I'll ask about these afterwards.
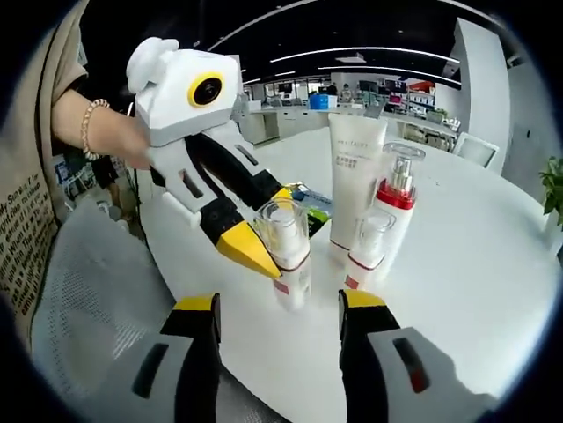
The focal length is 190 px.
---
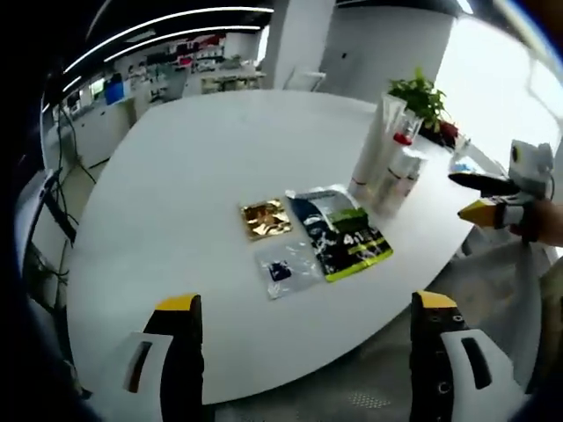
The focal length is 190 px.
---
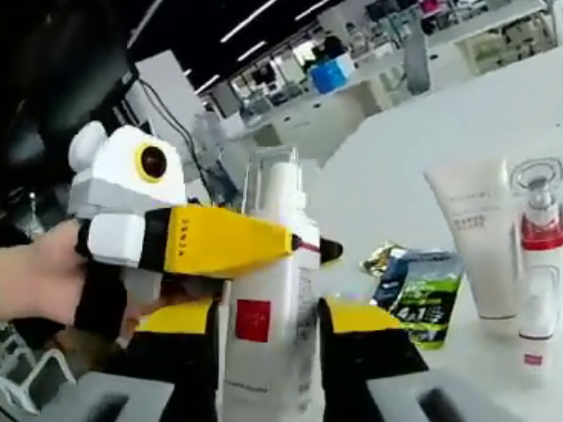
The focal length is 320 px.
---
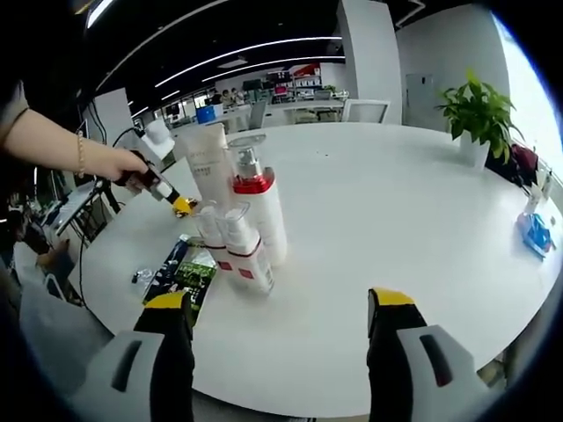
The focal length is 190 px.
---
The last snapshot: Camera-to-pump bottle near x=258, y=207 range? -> 17.9 cm
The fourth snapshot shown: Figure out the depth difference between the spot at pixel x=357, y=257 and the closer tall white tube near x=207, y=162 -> 5.1 cm
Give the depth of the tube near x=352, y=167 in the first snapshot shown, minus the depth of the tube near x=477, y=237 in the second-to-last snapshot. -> -3.3 cm
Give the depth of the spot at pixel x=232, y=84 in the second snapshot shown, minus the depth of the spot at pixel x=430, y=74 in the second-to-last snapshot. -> 122.7 cm
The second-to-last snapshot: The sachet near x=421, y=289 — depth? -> 35.6 cm
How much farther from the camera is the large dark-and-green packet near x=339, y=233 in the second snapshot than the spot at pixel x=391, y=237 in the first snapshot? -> 10.4 cm
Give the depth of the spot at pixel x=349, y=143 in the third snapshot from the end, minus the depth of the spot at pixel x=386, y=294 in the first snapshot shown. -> 31.4 cm
